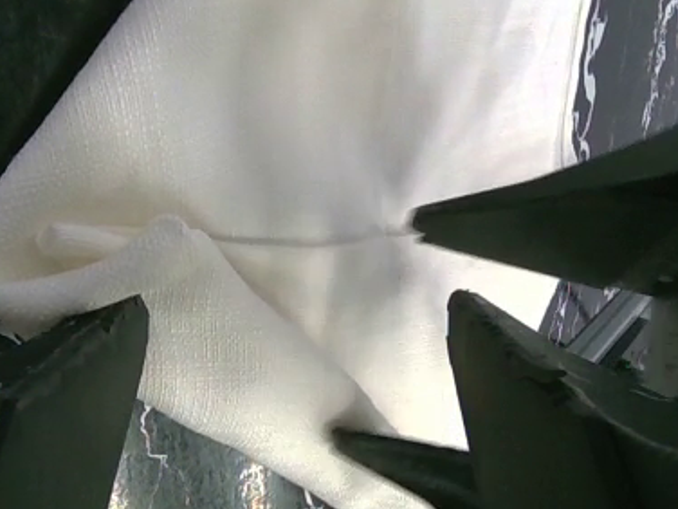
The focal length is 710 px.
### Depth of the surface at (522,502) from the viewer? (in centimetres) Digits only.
10.5

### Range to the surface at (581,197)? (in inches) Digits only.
7.4

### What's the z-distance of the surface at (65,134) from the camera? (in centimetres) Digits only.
12.7

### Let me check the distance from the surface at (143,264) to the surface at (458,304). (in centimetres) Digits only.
6.4

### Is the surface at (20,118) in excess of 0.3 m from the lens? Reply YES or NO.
NO

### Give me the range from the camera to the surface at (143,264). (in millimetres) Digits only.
140

